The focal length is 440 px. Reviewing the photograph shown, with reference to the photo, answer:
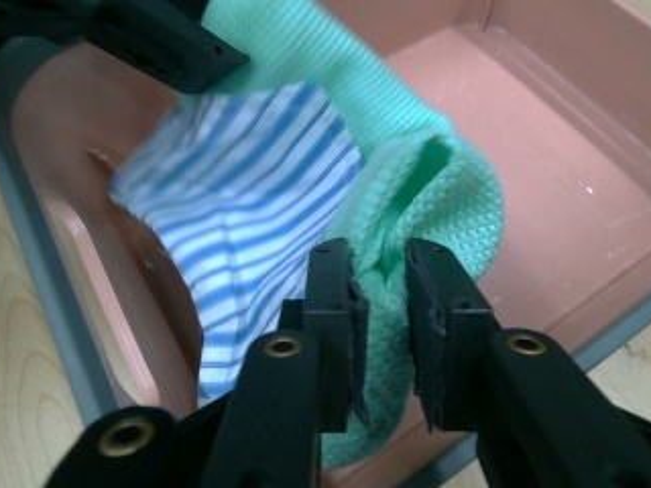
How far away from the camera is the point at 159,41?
122 mm

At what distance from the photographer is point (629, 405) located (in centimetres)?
17.7

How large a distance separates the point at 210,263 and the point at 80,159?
0.301 feet

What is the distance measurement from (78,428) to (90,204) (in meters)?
0.094

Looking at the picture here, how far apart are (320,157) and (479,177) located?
0.203 feet

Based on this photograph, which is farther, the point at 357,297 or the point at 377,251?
the point at 377,251

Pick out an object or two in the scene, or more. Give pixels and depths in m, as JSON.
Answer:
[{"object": "striped cloth", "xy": [245, 192], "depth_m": 0.161}]

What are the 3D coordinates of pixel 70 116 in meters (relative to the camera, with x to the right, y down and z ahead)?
(-0.104, -0.052, 0.182)

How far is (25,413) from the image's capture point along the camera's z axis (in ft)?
0.627

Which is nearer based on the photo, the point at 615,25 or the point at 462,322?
the point at 462,322

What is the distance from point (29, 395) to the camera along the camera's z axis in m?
0.194

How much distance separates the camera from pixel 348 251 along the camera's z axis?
0.101m

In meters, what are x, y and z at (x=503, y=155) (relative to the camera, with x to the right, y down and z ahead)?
(0.094, -0.047, 0.231)

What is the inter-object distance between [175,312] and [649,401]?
0.205 meters

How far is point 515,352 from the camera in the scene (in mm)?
66

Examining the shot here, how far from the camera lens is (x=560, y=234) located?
0.209 metres

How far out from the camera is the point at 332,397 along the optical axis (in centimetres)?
7.3

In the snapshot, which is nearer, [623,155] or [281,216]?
[281,216]
